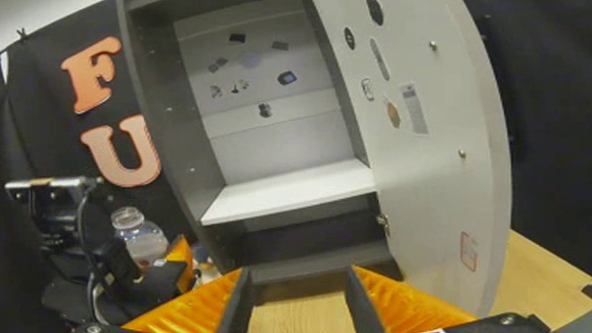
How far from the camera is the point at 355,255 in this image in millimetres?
699

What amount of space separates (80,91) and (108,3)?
0.40 meters

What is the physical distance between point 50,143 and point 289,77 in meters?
0.90

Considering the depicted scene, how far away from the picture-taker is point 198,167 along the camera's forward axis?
0.72 m

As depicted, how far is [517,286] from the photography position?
45.3cm

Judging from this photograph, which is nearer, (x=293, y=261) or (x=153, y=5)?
(x=153, y=5)

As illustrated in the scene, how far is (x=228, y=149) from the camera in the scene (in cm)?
90.7

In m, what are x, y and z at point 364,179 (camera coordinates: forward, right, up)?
(0.669, 0.157, -0.034)

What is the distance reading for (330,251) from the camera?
75.0 cm

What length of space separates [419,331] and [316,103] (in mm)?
874

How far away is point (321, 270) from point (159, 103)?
572 mm

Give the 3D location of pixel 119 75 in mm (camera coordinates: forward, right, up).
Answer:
(829, -599, 353)

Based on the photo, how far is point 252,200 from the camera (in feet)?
2.31

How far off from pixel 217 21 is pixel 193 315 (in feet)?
3.12

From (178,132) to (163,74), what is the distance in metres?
0.17

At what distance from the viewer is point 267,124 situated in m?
0.91

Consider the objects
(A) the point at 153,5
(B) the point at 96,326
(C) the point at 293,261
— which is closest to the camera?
(B) the point at 96,326

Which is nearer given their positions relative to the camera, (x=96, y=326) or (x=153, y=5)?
(x=96, y=326)

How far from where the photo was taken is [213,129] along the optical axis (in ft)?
2.92

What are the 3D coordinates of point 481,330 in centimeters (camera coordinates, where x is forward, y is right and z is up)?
(6.4, 6.1, -6.0)

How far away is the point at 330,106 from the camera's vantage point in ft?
2.99

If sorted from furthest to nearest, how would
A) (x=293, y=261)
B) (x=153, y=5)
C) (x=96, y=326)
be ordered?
1. (x=293, y=261)
2. (x=153, y=5)
3. (x=96, y=326)

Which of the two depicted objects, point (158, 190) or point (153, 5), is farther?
point (158, 190)
